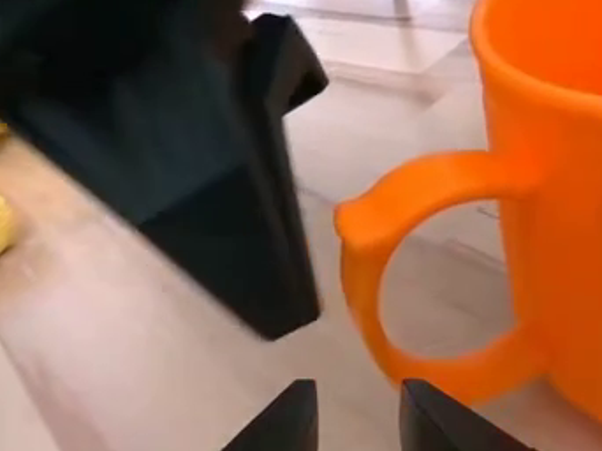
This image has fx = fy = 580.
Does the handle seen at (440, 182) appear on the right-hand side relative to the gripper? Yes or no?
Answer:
yes
